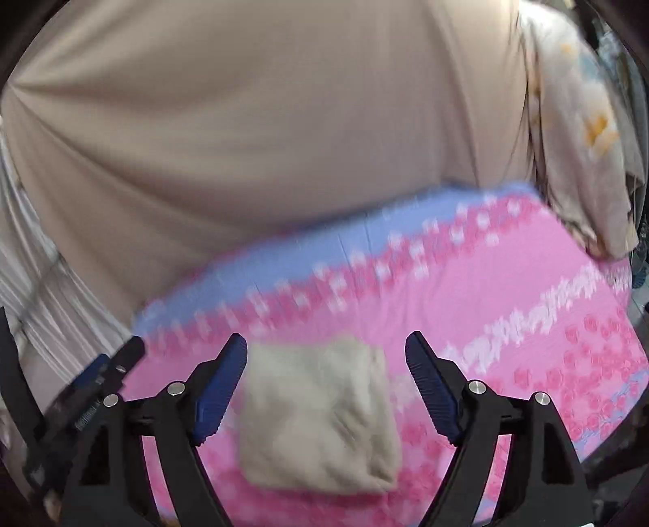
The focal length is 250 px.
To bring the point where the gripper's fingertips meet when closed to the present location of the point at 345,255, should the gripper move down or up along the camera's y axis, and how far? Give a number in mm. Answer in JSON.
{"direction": "up", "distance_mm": 68}

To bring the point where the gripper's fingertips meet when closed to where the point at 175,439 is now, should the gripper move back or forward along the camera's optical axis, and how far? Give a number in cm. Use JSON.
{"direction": "back", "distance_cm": 7.6}

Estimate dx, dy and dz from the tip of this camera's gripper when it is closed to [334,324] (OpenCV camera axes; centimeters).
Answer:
(1.3, 6.7, 33.5)

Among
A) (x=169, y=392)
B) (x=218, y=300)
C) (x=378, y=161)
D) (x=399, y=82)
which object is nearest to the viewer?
(x=169, y=392)

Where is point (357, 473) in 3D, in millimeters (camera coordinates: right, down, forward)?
(40, 266, 244)

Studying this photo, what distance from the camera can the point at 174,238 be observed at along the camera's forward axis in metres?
0.706

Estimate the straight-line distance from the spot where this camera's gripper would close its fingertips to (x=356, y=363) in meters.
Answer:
0.227

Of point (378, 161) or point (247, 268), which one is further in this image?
point (247, 268)

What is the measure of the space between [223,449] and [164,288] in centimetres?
70.3

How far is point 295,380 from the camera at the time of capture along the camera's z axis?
1.151 feet

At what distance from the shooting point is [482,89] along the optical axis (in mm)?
360

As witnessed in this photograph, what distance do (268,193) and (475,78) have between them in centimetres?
55.5

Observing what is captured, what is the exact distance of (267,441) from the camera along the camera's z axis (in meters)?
0.305

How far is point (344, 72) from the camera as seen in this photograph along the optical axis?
0.364 metres

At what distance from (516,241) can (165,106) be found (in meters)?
0.800

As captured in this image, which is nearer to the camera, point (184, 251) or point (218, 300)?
point (218, 300)

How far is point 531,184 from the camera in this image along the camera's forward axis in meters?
0.488

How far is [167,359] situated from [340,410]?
1.694 ft

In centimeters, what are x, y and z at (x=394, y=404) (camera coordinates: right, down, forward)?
(9.9, 20.1, 32.2)

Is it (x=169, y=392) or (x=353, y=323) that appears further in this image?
(x=353, y=323)

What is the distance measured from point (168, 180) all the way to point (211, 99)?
0.784 ft

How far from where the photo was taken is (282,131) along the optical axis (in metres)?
0.444

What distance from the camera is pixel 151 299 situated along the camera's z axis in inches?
32.05

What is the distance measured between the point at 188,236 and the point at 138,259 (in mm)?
233

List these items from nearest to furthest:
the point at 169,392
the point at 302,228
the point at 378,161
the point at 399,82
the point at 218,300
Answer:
the point at 169,392 < the point at 399,82 < the point at 378,161 < the point at 218,300 < the point at 302,228

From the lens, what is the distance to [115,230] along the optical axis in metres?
0.589

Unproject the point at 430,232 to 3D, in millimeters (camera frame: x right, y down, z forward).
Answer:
(231, -81, 524)
